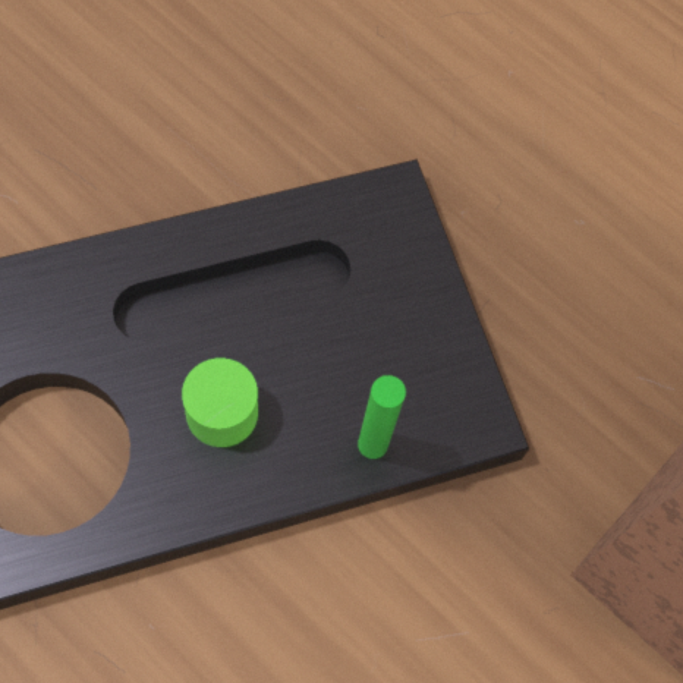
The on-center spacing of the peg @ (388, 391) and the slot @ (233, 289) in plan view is 0.057 m.
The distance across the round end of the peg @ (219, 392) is 0.018 m.
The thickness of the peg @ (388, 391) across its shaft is 0.008 m.
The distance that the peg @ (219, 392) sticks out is 0.015 m.
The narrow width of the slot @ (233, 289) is 0.018 m.
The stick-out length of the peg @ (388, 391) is 0.039 m.
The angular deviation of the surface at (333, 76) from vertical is 90°.
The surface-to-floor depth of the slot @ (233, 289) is 0.007 m.
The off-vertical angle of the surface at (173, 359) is 90°.
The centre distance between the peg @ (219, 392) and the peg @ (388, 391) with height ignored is 0.040 m.
